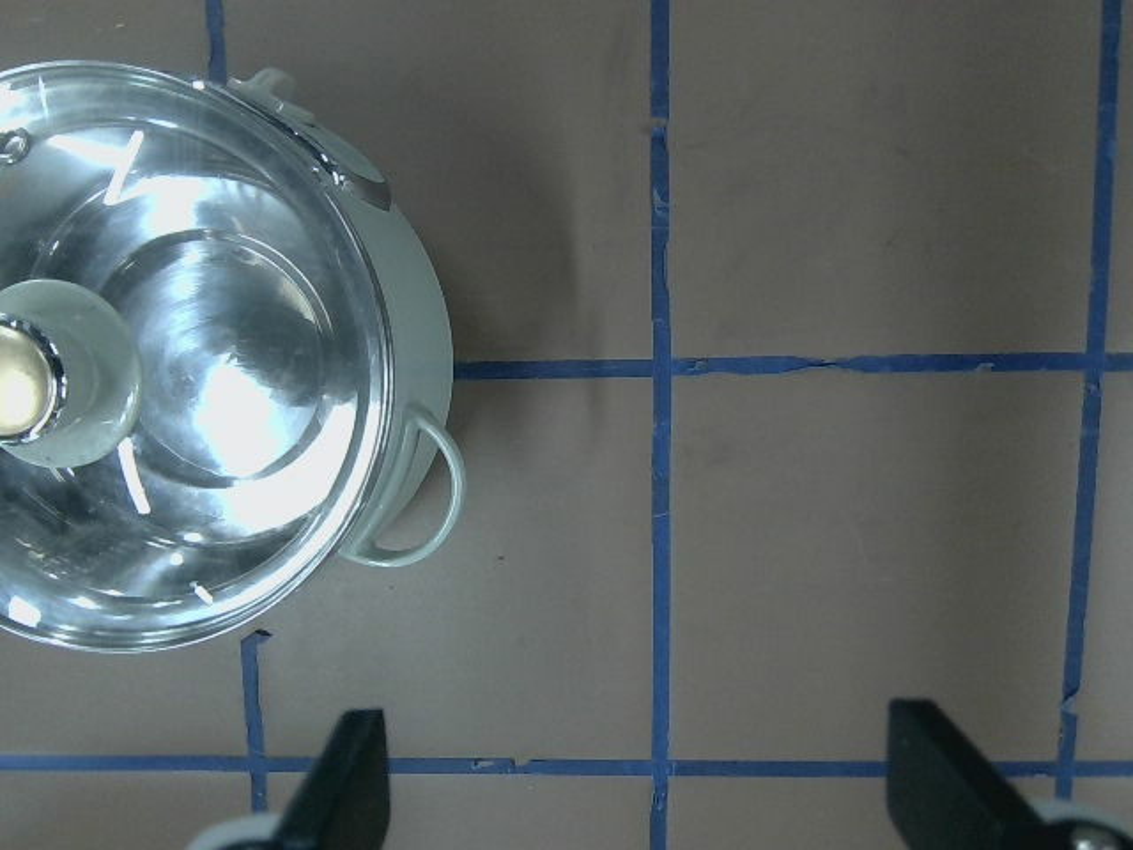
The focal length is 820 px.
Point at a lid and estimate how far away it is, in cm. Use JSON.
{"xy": [151, 193], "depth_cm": 38.6}
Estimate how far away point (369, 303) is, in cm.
33.1
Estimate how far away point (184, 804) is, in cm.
50.2
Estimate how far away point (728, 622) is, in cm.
47.4
